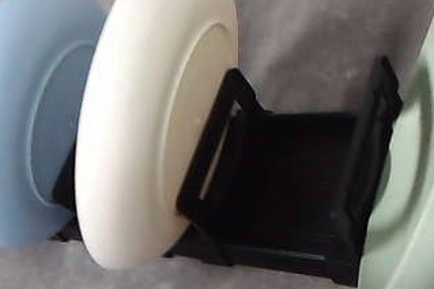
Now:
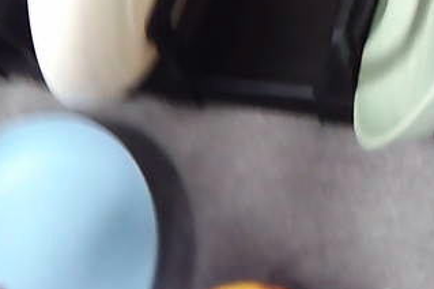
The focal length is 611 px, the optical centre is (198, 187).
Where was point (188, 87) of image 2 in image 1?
[216, 250]
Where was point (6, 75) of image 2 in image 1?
[66, 239]
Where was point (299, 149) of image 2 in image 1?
out of view
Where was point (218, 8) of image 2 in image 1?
[244, 180]
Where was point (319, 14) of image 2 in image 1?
[331, 185]
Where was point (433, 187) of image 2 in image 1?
out of view
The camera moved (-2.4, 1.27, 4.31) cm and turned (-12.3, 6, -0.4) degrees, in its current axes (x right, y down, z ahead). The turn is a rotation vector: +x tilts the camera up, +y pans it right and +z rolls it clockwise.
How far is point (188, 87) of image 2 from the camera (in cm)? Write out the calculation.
Same point in image 1: (216, 250)
Lens distortion: small
With the camera's turn undone = (216, 250) rotated by (12.3, -6, 0.4) degrees = (152, 118)
Shift in x = 152 − 188 = -36 px
Pixels from centre = 152 − 198 = -46 px
Depth = (focal length × move right − pixels from centre × move ahead) ÷ shift = (611 × (-2.4) − (-46) × 4.31) ÷ (-36) = (-1466.4 − (-198.26)) ÷ (-36) = -1268.14 ÷ (-36) = 35.2 cm
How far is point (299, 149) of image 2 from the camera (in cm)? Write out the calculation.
Same point in image 1: out of view, so can't triangulate
Estimated depth ≈ 33.7 cm
